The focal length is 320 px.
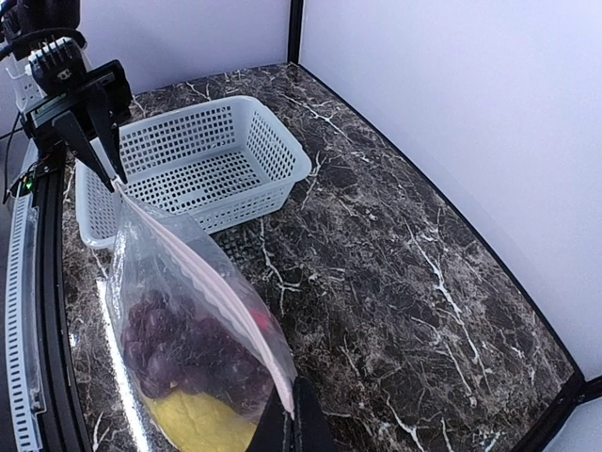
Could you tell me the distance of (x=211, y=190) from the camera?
564mm

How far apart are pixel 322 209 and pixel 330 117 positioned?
30.7 centimetres

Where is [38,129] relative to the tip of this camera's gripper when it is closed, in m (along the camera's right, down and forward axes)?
(-0.211, -0.132, 0.107)

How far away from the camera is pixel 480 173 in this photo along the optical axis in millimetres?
529

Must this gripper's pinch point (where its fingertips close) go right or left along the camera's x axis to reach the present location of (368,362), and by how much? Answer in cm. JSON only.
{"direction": "right", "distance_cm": 10.1}

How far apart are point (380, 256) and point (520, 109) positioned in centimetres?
34.4

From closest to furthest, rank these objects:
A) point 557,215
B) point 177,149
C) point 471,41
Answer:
point 557,215 → point 471,41 → point 177,149

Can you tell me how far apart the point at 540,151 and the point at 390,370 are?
1.348 feet

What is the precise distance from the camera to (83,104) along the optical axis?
0.22m

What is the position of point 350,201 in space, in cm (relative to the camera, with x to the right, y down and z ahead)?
(10.5, -4.5, 57.4)

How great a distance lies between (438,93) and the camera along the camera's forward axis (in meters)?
0.56

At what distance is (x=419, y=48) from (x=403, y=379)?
0.60 meters

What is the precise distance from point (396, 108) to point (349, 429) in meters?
0.64

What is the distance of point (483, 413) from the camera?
34.4cm

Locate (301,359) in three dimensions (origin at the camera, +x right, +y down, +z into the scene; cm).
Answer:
(1.2, 17.1, 39.3)

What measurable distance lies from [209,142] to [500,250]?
0.61 metres

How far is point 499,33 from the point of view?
38.4 cm

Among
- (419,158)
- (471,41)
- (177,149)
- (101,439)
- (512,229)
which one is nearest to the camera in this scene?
(101,439)

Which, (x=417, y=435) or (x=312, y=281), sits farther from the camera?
(x=312, y=281)

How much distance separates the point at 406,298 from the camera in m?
0.46

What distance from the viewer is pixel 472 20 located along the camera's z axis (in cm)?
41.8

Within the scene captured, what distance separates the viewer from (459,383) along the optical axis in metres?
0.37

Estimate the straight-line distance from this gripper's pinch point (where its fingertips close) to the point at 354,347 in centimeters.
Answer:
34.3

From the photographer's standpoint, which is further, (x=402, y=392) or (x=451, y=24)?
(x=451, y=24)

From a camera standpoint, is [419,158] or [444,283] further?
[419,158]

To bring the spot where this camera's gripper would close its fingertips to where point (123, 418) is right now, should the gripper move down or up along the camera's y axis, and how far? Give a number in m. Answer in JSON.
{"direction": "down", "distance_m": 0.189}

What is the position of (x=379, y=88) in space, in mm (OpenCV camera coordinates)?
(208, -328, 704)
